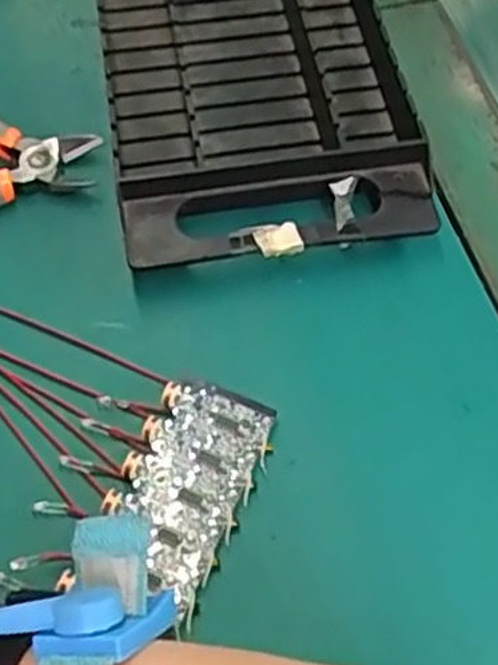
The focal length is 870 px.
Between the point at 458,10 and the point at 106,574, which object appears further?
the point at 458,10

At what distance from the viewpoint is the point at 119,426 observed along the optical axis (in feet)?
1.101

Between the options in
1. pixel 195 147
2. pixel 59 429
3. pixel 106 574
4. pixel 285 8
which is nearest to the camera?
pixel 106 574

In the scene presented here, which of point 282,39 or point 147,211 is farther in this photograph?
point 282,39

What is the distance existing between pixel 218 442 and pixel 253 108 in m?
0.172

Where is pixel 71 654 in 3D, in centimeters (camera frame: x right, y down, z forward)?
(-4.0, 7.2, 20.0)

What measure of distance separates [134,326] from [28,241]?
0.227 feet

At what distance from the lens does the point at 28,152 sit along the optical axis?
0.390m

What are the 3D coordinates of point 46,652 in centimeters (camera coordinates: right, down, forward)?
(-4.6, 7.3, 20.3)

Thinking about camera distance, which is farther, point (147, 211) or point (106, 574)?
point (147, 211)

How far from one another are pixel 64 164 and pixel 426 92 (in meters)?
0.178

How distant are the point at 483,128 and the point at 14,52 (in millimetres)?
250

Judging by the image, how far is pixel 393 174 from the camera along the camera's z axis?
1.238 ft

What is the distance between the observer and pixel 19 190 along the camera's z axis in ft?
1.274

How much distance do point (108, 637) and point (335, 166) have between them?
235 mm

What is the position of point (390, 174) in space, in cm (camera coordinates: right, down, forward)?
(6.2, -7.0, 37.7)

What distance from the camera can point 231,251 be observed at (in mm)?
360

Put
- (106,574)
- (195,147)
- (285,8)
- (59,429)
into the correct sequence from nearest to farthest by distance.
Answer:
(106,574)
(59,429)
(195,147)
(285,8)

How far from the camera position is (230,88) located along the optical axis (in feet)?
1.367

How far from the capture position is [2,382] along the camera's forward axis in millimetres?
350

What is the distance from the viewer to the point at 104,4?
1.443ft

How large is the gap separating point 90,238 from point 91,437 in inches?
3.74

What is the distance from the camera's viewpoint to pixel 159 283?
0.361m
